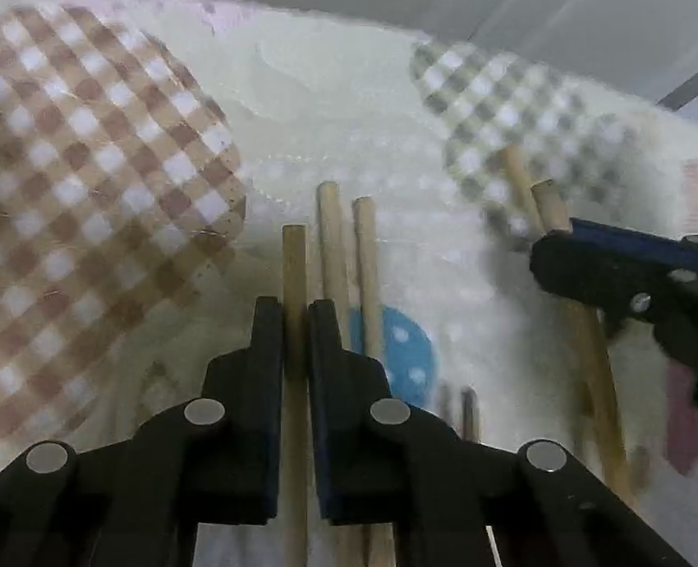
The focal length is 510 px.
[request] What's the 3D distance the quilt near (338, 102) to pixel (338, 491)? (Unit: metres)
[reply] 0.137 metres
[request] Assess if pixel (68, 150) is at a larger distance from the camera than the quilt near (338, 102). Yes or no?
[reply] no
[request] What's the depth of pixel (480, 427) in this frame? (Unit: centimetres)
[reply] 16.4 centimetres
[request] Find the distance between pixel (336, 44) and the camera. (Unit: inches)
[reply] 7.0 inches
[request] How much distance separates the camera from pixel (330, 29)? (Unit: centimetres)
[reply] 17.8 centimetres
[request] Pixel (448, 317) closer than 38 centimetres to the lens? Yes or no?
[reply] yes
